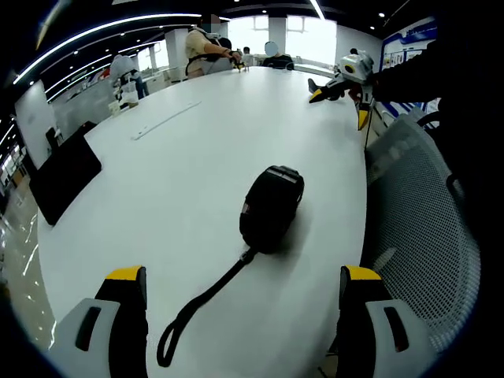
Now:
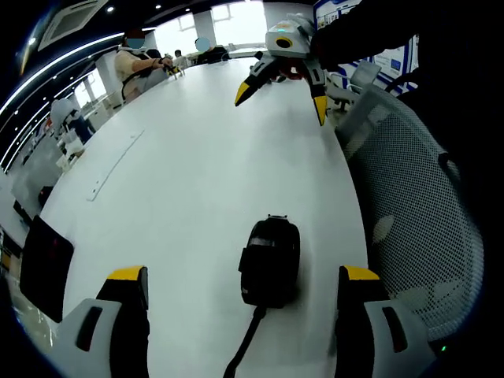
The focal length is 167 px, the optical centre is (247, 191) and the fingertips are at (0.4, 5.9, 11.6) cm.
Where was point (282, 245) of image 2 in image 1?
[289, 183]
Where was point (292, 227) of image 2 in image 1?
[300, 178]
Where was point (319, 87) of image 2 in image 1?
[365, 105]
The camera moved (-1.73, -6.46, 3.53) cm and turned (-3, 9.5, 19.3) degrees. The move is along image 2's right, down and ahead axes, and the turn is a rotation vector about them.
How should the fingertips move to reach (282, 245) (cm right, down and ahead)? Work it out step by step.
Same point in image 1: (289, 183)
Lens distortion: small
Without the rotation = (289, 183) rotated by (3, -9.5, -19.3) degrees = (255, 166)
Parallax in y = 166 − 245 = -79 px
Pixels from centre = 166 − 191 = -25 px
Depth = (focal length × move down − pixels from centre × move ahead) / parallax = (167 × (-6.46) − (-25) × 3.53) / (-79) = (-1078.82 − (-88.25)) / (-79) = -990.57 / (-79) = 12.5 cm
Right of the camera ≈ 2.7 cm
Down from the camera ≈ 4.3 cm
From the fingertips = (right, down, depth) − fingertips = (2.7, 4.3, 12.5) − (0.4, 5.9, 11.6) = (2.3, -1.6, 0.9) cm
Between the fingers? maybe
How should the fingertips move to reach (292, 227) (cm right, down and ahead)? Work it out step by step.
Same point in image 1: (300, 178)
Lens distortion: small
Without the rotation = (300, 178) rotated by (3, -9.5, -19.3) degrees = (263, 158)
Parallax in y = 158 − 227 = -69 px
Pixels from centre = 158 − 191 = -33 px
Depth = (focal length × move down − pixels from centre × move ahead) / parallax = (167 × (-6.46) − (-33) × 3.53) / (-69) = (-1078.82 − (-116.49)) / (-69) = -962.33 / (-69) = 13.9 cm
Right of the camera ≈ 3.9 cm
Down from the camera ≈ 3.2 cm
From the fingertips = (right, down, depth) − fingertips = (3.9, 3.2, 13.9) − (0.4, 5.9, 11.6) = (3.5, -2.7, 2.3) cm
Between the fingers? no
